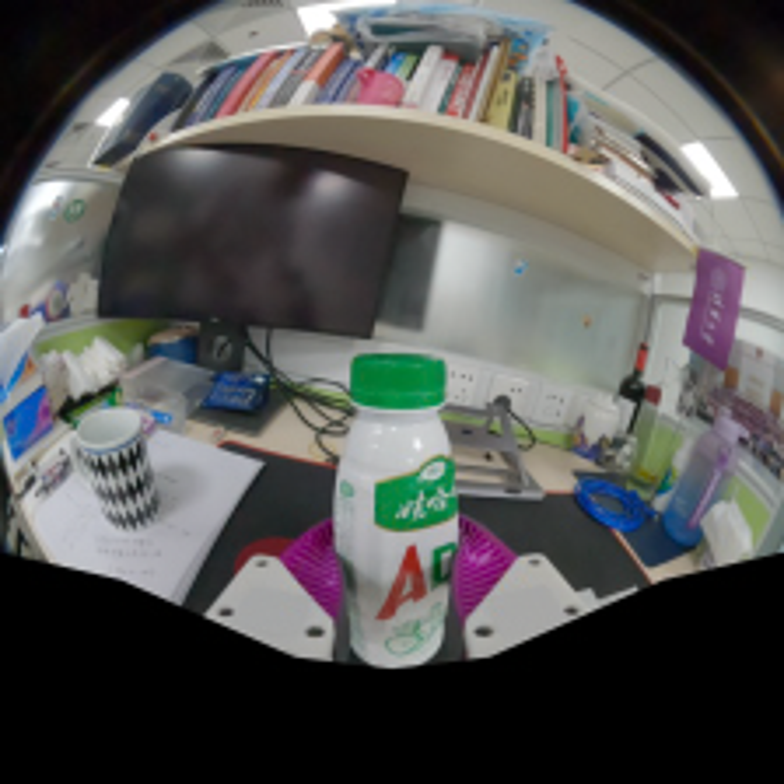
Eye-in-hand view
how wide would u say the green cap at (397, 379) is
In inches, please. About 0.7 in across.
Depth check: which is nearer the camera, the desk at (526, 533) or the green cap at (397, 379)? The closer one is the green cap.
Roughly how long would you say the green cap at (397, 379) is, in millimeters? I make the green cap at (397, 379) about 32 mm.
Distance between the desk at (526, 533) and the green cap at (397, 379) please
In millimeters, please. About 335 mm.
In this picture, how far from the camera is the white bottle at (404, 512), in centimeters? Somewhere near 9.6 cm.
